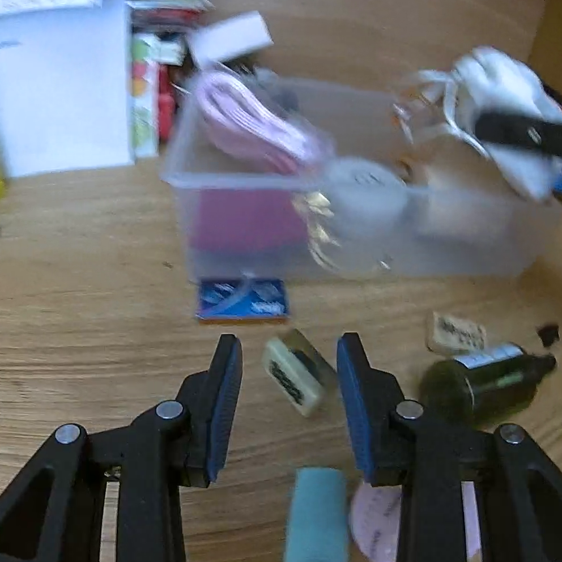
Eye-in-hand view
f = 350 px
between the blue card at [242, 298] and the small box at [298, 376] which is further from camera the blue card
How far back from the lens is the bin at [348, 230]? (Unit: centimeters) ~18.1 centimeters
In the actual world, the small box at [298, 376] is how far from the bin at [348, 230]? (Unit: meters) ~0.079 meters
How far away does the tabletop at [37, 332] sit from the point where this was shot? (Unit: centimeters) ~14.9 centimeters
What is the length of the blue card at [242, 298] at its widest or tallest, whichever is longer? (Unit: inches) ~1.9 inches
